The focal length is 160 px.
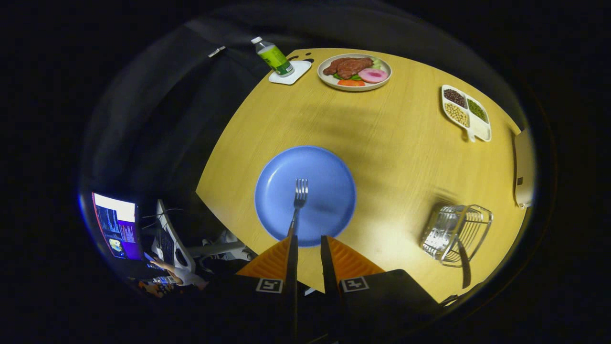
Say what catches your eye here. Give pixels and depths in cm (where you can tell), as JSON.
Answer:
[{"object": "blue plate", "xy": [329, 177], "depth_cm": 28.1}, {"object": "divided bean dish", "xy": [465, 112]}, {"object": "round wooden desk", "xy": [391, 143], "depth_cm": 25.7}, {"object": "food plate", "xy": [354, 71], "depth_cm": 29.6}, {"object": "wire cutlery holder", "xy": [456, 234]}, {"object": "bottle", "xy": [273, 56]}]

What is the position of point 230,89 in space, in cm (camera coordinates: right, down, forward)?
(-46.5, -60.6, 69.4)

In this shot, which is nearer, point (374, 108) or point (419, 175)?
point (419, 175)

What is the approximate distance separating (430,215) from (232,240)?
1337 mm

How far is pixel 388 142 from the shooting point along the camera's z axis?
260mm

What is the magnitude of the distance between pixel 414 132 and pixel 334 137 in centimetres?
16.5

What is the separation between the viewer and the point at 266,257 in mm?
101

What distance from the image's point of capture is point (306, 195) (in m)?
0.29

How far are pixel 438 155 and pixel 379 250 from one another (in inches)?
8.88

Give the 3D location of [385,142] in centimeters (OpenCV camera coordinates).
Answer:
(14.3, -7.8, 26.2)

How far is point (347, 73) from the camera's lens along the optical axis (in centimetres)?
30.1

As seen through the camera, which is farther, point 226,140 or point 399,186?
point 226,140

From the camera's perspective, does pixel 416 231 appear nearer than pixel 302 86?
Yes

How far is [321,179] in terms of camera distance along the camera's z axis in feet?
0.94

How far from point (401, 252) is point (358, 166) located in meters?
0.20

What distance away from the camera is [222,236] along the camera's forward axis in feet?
3.87

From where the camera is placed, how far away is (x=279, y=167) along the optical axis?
1.072 ft

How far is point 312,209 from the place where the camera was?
11.02 inches
